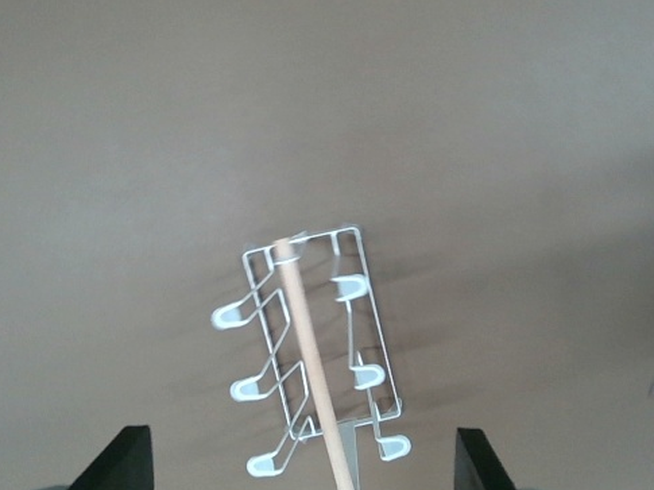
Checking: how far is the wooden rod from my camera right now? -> 42.0 centimetres
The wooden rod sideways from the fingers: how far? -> left 2.5 centimetres
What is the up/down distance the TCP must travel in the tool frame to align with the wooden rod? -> up 2.7 centimetres
